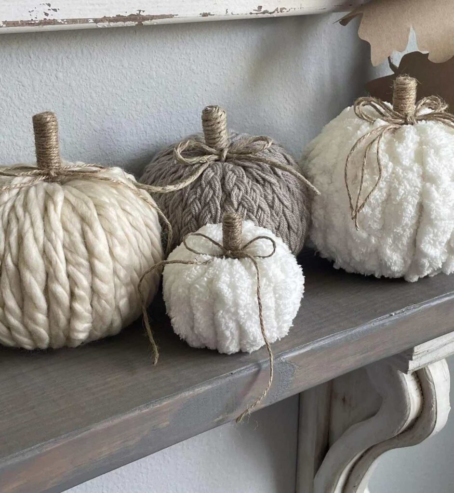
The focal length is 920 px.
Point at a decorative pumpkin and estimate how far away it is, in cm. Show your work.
Location: (230, 289)
Endpoints: (201, 228), (270, 387)
Apparent size = sqrt((270 - 201)^2 + (387 - 228)^2) = 173 px
Actual size: about 13.2 cm
Depth = focal length * actual size / apparent size = 920 * 13.2 / 173 = 70.2 cm
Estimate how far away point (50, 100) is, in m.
0.811
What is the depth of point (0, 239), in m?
0.684
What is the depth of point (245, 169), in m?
0.769
